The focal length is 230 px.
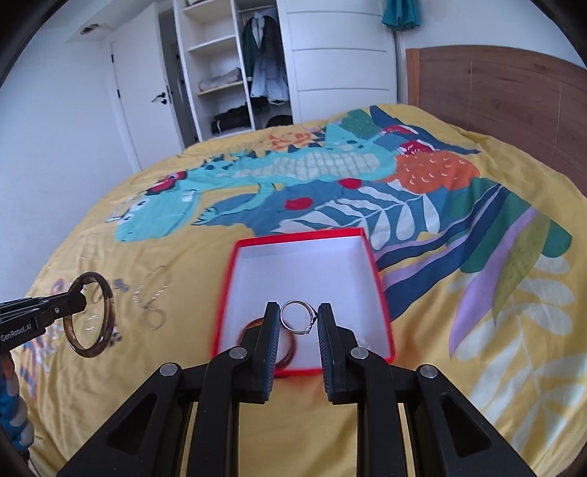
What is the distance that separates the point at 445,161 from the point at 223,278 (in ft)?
1.723

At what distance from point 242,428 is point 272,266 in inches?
9.42

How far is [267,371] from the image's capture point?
2.79 inches

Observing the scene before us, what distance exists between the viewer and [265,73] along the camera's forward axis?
47.59 inches

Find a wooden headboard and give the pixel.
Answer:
(516, 95)

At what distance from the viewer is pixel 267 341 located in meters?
0.085

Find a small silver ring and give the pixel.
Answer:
(298, 318)

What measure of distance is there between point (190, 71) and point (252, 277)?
5.127 ft

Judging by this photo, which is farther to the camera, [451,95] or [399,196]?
[451,95]

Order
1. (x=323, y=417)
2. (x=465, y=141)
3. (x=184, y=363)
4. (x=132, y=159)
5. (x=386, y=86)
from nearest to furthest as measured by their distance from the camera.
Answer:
(x=323, y=417), (x=184, y=363), (x=465, y=141), (x=386, y=86), (x=132, y=159)

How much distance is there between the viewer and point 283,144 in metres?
0.864

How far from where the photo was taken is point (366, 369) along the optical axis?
0.214ft

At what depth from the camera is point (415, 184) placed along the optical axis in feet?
1.492

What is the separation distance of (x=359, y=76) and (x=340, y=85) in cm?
15.0

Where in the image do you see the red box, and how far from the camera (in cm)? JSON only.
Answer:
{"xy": [301, 236], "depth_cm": 35.4}

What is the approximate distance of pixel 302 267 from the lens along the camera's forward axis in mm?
347

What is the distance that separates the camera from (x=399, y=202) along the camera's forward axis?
1.429ft

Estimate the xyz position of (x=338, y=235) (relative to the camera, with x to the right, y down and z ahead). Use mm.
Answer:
(70, -5, 349)

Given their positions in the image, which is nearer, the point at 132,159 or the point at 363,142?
the point at 363,142

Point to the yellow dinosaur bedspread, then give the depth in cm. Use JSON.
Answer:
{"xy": [479, 295], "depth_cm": 23.0}

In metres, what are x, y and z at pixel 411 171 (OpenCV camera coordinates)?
(0.287, -0.167, 0.493)
